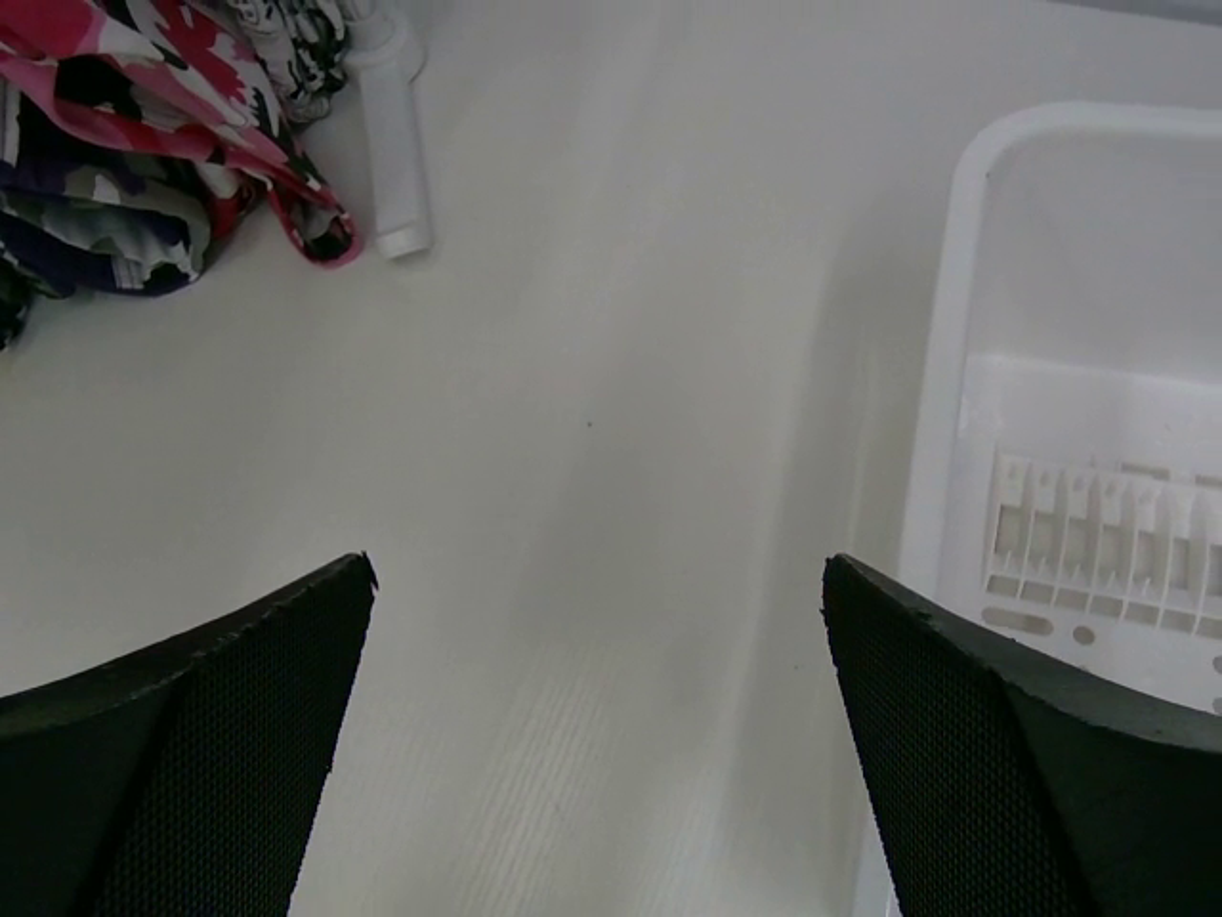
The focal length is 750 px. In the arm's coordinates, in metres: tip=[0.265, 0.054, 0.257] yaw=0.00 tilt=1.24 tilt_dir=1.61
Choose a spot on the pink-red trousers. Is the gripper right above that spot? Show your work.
Pink-red trousers: pixel (174, 115)
Spot straight below the gripper: (658, 679)
Gap right in the picture ≈ -0.233 m
Gap up in the picture ≈ 0.266 m
Picture right, in the arm's axes = (cos(yaw), sin(yaw)) = (cos(0.00), sin(0.00)) = (1.000, 0.000)
Picture up, in the arm's axes = (-sin(yaw), cos(yaw)) = (0.000, 1.000)
Move = gap right × picture right + gap up × picture up = -0.233 × (1.000, 0.000) + 0.266 × (0.000, 1.000) = (-0.233, 0.266) m
Goal = tip + move = (0.265, 0.054) + (-0.233, 0.266) = (0.032, 0.320) m
Distance to move = √((-0.233)² + 0.266²) = 0.354 m
Lined up (within 0.02 m)? 0.354 ≥ 0.02, so no
